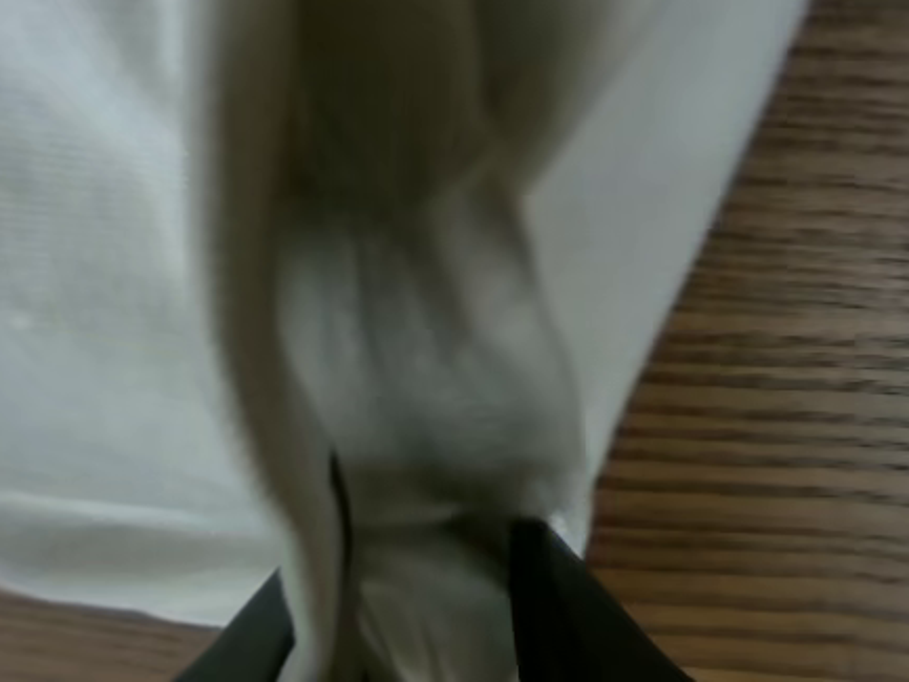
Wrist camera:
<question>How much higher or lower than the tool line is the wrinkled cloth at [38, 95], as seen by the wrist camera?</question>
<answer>Up 2.3 inches</answer>
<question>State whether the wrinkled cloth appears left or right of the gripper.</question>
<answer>Left</answer>
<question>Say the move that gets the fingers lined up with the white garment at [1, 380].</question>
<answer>Left 2.7 inches; up 0.6 inches</answer>
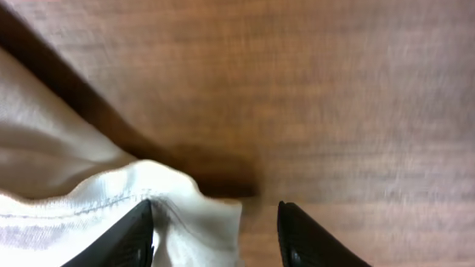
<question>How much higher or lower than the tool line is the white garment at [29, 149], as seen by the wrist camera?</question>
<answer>Up 0.6 inches</answer>
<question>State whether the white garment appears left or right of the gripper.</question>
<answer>Left</answer>
